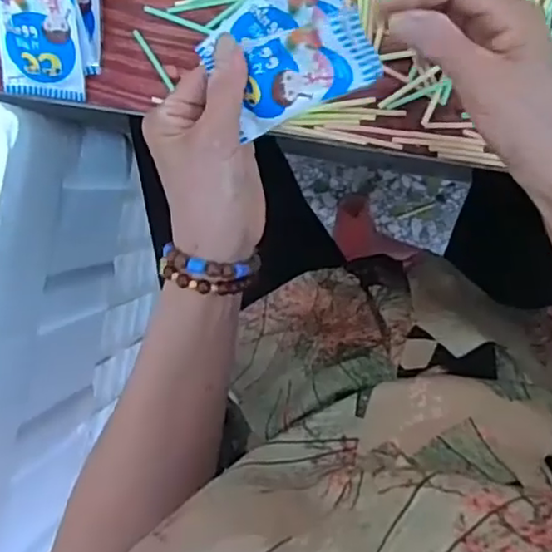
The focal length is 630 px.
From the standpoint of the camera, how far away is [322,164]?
1.038 m

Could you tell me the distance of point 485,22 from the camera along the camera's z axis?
11.60 inches

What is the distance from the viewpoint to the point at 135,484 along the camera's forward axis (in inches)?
15.33

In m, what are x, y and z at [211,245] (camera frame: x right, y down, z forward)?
(-0.035, -0.020, 0.351)

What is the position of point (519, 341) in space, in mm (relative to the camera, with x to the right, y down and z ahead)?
(177, 42, 468)

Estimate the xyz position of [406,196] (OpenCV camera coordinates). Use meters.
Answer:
(0.218, -0.140, 1.034)

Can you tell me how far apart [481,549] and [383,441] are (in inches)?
4.74

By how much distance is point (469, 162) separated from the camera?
1.369 ft

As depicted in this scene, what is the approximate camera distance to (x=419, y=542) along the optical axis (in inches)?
9.90

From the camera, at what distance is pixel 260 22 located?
41.6 centimetres

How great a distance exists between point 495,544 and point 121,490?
0.221 meters

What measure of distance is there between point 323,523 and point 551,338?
0.904 feet

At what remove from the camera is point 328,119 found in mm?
427

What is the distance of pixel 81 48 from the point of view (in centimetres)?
43.4

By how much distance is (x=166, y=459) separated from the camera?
39.4 cm
